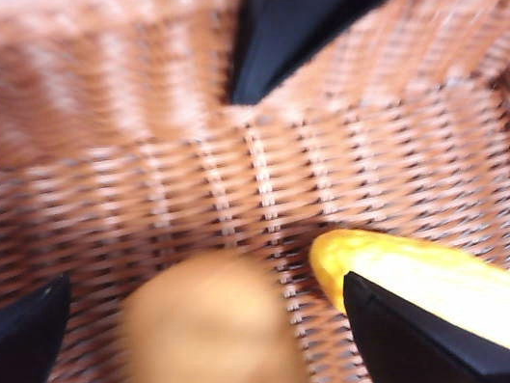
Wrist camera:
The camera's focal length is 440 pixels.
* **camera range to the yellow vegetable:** 164mm
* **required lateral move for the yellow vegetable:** right
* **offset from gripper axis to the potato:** right by 2mm, down by 20mm
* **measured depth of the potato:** 134mm
